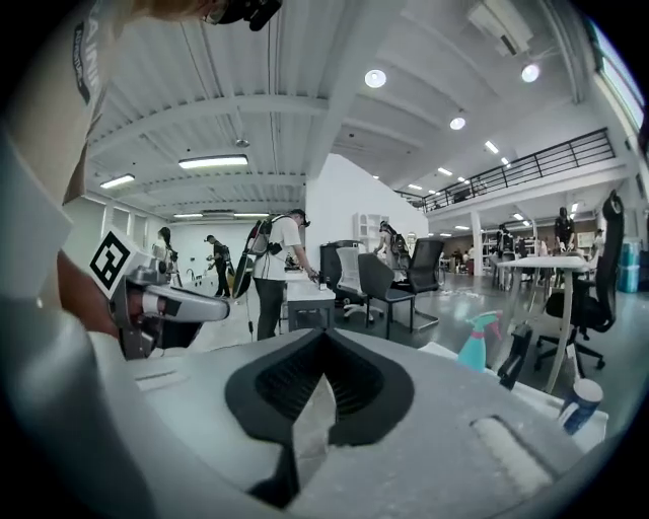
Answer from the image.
- how far away is the point at (447, 137) from the camera in this shot
A. 3.95 m
B. 6.04 m
- A
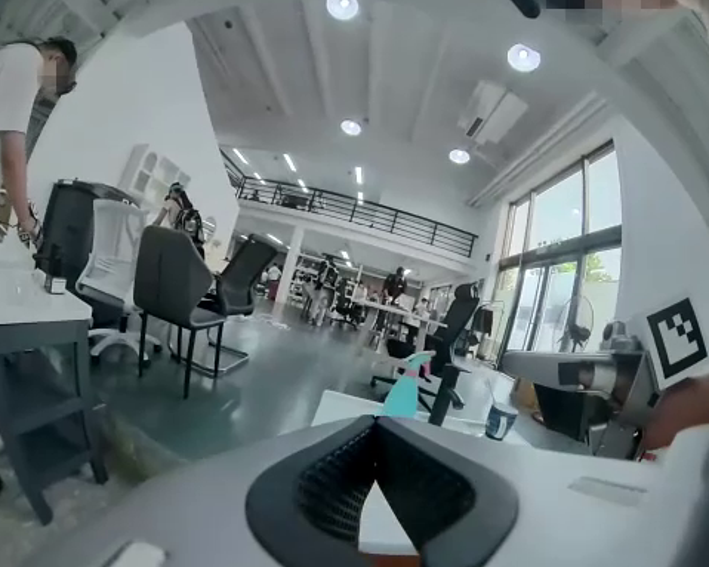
- how far away is the point at (236, 433) from the camera in this shot
A. 0.84 m
B. 1.53 m
- A
